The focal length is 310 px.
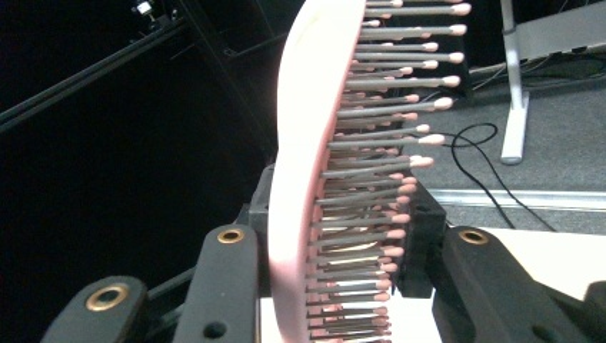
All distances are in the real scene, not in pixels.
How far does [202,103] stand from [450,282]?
1306mm

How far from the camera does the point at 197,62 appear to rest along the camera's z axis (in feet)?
4.102

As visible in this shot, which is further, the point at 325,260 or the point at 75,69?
the point at 75,69

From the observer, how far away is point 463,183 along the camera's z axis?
123.4 centimetres

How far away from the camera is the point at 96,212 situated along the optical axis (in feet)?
3.295

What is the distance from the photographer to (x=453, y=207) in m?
1.170

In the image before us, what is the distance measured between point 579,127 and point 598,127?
0.166ft

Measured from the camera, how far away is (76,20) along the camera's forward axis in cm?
95.4

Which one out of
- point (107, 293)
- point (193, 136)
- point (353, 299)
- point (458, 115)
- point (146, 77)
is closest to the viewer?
point (107, 293)

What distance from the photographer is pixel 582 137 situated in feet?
3.756

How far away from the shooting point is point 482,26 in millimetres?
1393

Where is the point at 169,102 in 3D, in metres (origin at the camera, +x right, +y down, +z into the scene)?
(-0.499, -0.257, 1.161)

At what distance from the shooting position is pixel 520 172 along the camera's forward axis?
1.147 m

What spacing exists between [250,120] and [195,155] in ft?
0.905

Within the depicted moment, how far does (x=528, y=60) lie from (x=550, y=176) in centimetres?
74.4

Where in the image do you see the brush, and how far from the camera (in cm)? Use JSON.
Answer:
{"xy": [315, 143], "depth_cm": 6.6}

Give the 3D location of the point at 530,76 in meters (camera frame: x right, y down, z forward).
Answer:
(1.140, -0.471, 1.537)

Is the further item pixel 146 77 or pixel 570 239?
pixel 146 77
